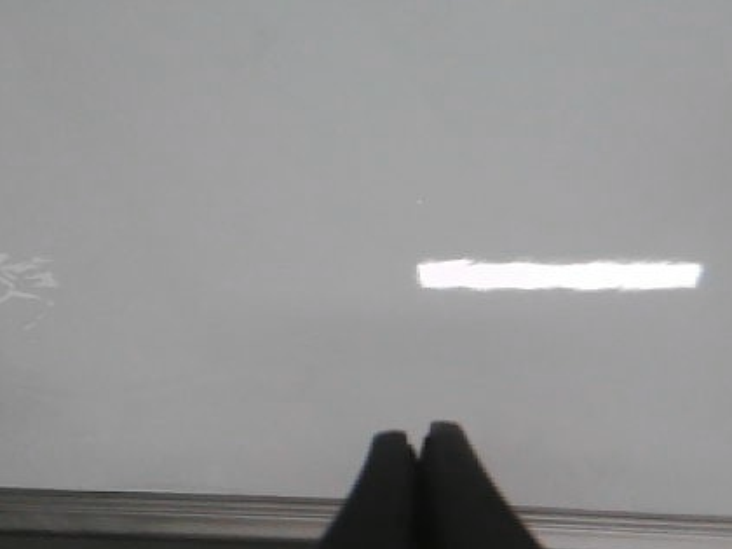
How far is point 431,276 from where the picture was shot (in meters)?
0.36

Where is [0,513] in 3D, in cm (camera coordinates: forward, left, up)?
(39.2, 16.0, -10.5)

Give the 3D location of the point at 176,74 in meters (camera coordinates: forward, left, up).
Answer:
(0.379, 0.082, 0.088)

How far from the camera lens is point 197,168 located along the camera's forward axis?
1.242 feet

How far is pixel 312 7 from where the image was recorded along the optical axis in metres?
0.37

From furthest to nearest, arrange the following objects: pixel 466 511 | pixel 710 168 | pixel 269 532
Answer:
pixel 269 532 > pixel 710 168 > pixel 466 511

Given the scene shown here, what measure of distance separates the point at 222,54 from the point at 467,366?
17.2 cm

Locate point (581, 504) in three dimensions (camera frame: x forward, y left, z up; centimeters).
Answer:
(35.4, -9.0, -9.6)

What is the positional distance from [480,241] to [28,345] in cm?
20.6

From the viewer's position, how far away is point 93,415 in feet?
1.27

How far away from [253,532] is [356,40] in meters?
0.21

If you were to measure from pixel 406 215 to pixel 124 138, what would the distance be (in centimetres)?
12.9

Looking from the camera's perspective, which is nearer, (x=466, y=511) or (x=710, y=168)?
(x=466, y=511)

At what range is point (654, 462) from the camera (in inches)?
13.71

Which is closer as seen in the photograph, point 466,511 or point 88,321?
point 466,511

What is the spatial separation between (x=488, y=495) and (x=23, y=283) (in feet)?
1.13

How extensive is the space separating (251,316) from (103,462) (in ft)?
0.30

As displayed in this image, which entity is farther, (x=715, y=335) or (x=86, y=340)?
(x=86, y=340)

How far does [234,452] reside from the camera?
1.240ft

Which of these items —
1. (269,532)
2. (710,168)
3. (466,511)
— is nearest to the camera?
(466,511)

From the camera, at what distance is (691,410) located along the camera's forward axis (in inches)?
13.58

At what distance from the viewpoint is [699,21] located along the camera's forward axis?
339mm

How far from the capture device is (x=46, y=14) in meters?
0.39
